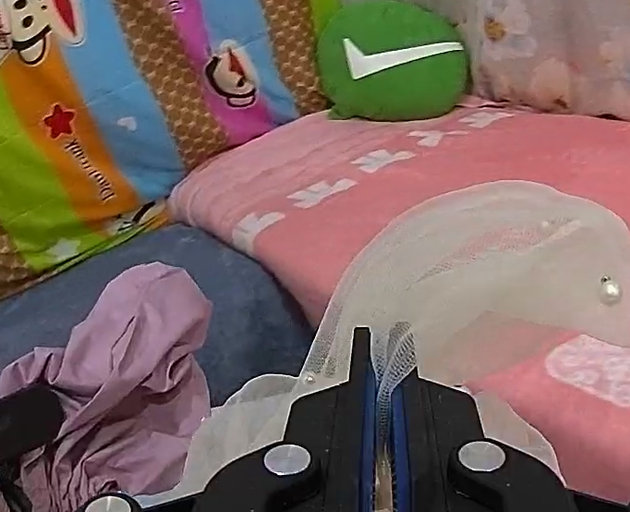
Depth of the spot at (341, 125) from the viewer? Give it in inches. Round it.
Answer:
51 in
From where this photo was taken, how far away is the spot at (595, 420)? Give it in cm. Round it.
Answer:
43 cm
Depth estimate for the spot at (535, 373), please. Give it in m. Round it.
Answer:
0.50 m
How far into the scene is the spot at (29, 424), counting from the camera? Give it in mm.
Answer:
160 mm
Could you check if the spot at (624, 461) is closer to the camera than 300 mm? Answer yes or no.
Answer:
no
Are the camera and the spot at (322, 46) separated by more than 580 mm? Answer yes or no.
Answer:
yes
